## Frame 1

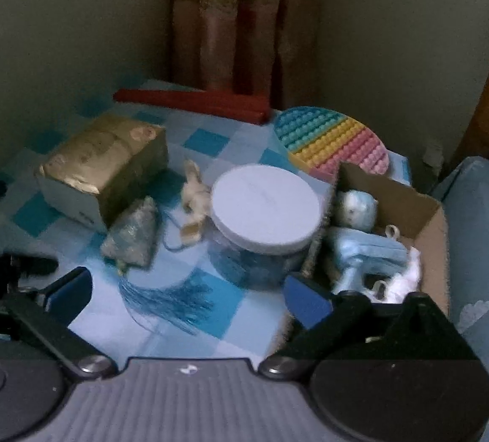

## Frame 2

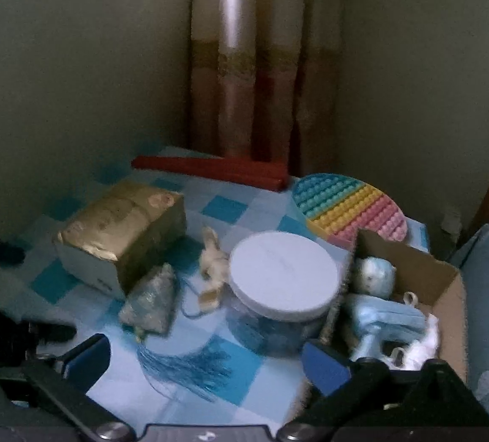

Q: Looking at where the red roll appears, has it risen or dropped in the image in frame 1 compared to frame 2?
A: risen
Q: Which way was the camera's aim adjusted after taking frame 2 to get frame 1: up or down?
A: down
